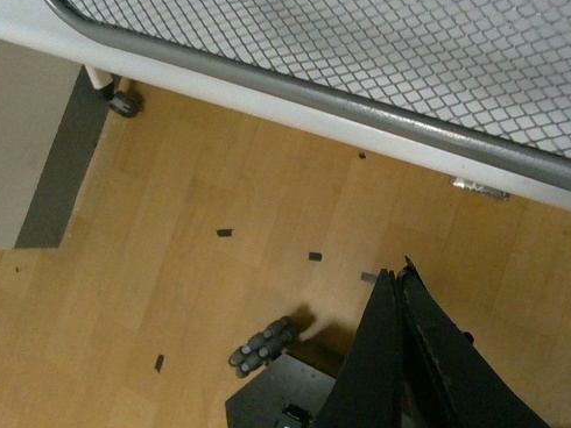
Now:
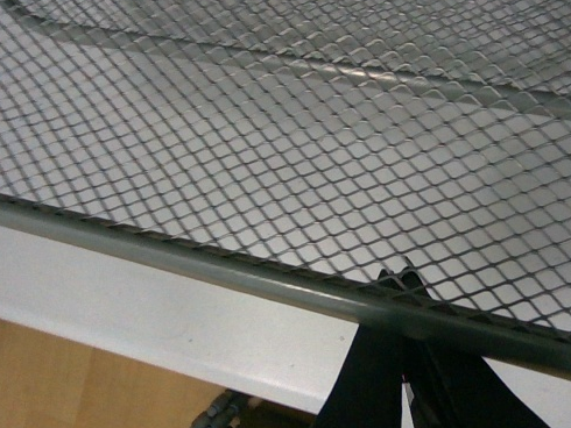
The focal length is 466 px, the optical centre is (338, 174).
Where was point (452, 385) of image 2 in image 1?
on the gripper
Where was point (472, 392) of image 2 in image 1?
on the gripper
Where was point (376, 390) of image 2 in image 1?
on the gripper
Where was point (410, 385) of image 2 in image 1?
on the gripper
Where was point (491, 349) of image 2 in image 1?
on the gripper
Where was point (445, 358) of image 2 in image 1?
on the gripper
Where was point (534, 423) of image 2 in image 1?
on the gripper
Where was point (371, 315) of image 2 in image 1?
on the gripper
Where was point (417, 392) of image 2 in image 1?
on the gripper
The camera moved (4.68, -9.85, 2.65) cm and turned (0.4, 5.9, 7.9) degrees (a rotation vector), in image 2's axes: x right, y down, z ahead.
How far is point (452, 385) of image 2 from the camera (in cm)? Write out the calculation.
Same point in image 1: it moves with the camera, so can't triangulate
Estimated depth ≈ 6.6 cm
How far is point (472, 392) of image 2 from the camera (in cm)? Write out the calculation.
Same point in image 1: it moves with the camera, so can't triangulate
Estimated depth ≈ 6.5 cm
